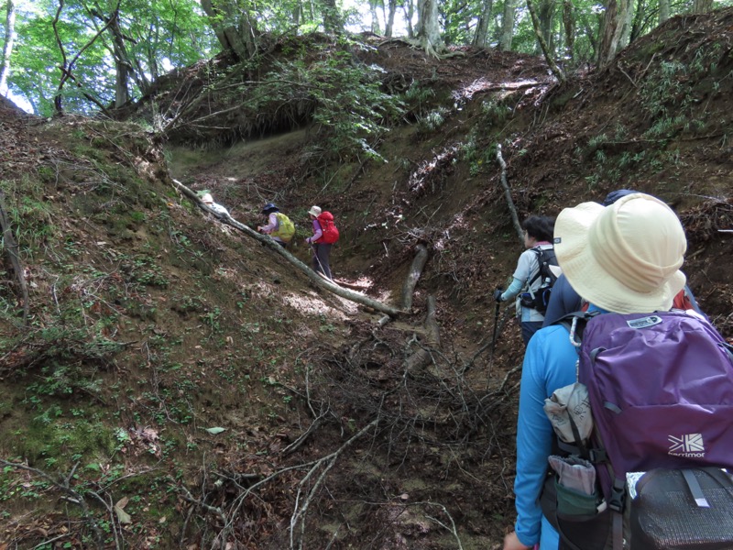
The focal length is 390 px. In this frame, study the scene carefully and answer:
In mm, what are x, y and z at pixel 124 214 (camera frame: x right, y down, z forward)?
(-3335, -826, 5395)

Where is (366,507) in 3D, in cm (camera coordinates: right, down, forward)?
(0, 209, 353)

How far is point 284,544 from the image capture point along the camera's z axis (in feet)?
10.5

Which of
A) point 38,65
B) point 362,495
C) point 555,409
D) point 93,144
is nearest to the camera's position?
point 555,409

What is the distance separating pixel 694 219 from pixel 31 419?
7.32 metres

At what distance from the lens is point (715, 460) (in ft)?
3.77

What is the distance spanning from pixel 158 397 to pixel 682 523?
403cm

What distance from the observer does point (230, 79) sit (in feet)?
36.6

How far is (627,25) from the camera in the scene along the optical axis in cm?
948

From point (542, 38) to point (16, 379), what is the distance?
1113 centimetres

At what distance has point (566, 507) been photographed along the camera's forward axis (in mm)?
1332

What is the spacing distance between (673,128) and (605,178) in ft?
3.95

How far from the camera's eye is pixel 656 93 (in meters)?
7.27

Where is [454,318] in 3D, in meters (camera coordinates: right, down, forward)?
(1.70, 0.85, 7.63)

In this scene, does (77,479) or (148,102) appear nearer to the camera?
(77,479)

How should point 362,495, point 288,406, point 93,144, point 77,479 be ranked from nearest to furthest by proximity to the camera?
1. point 77,479
2. point 362,495
3. point 288,406
4. point 93,144

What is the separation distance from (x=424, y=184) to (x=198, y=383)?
841 cm

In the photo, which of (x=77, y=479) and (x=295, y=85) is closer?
(x=77, y=479)

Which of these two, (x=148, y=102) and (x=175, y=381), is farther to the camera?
(x=148, y=102)

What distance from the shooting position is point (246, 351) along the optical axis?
5.06 m

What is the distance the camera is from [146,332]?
4289mm

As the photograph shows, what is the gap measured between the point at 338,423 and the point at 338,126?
19.9 ft

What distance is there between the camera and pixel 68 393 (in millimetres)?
3334
